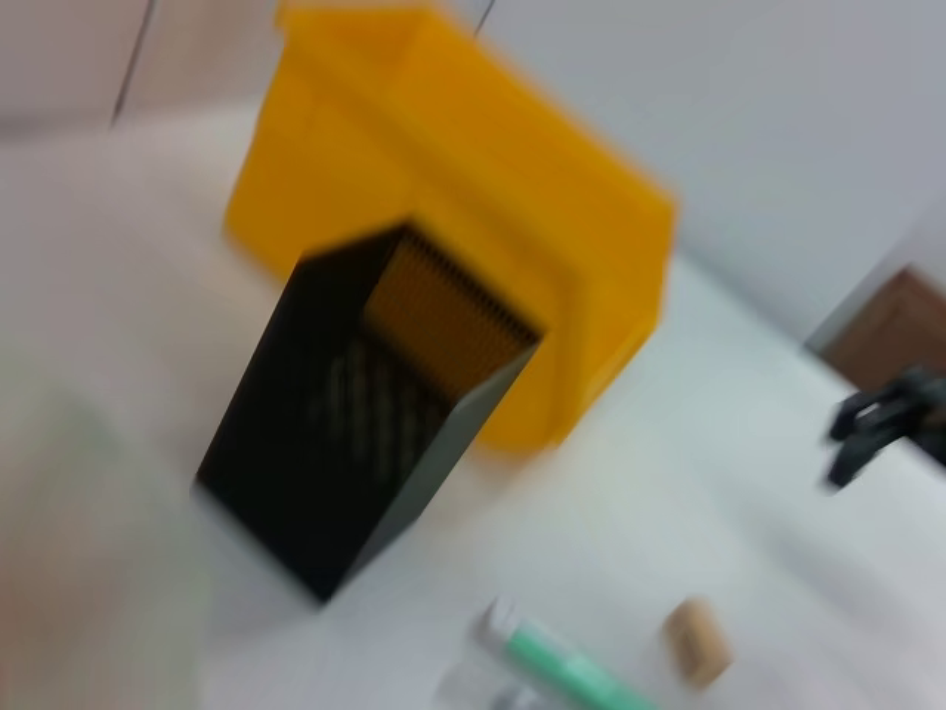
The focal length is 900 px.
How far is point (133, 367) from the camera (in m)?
0.412
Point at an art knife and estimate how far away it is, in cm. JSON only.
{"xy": [569, 667], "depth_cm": 40.8}
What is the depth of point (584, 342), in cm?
42.0
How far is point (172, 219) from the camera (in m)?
0.511
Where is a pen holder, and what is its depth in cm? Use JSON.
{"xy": [362, 416], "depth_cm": 31.3}
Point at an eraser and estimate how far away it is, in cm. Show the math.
Position in the image: (695, 641)
Edges: (678, 605), (715, 681)
Size in pixels = √((715 − 678)² + (681 − 605)²) = 85 px
Real size ≈ 4.0 cm
Distance = focal length × real size / size in pixels = 900 × 4.0 / 85 = 42.4 cm
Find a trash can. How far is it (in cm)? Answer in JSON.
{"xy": [445, 194], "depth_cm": 42.2}
